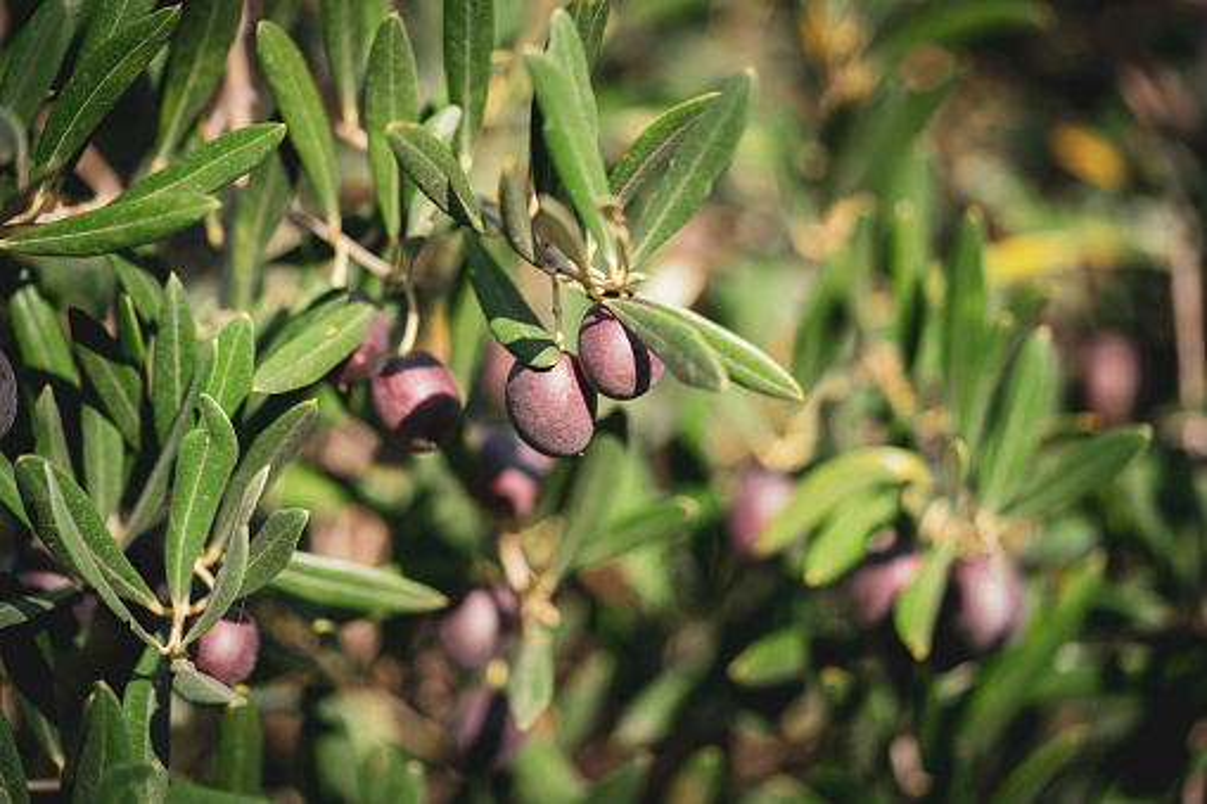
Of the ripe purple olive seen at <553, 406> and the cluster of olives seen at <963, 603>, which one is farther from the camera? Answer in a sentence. Of the two, the cluster of olives seen at <963, 603> and the ripe purple olive seen at <553, 406>, the farther is the cluster of olives.
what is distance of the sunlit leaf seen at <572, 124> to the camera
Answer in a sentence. The sunlit leaf seen at <572, 124> appears at a camera distance of 24.3 cm.
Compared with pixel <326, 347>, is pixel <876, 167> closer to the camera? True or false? False
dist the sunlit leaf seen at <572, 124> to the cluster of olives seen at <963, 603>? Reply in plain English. Straight-line distance, the sunlit leaf seen at <572, 124> to the cluster of olives seen at <963, 603>: 17.3 cm.
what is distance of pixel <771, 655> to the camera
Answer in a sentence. Along the camera's viewing axis, pixel <771, 655> is 39.3 cm out.
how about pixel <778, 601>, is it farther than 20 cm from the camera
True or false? True
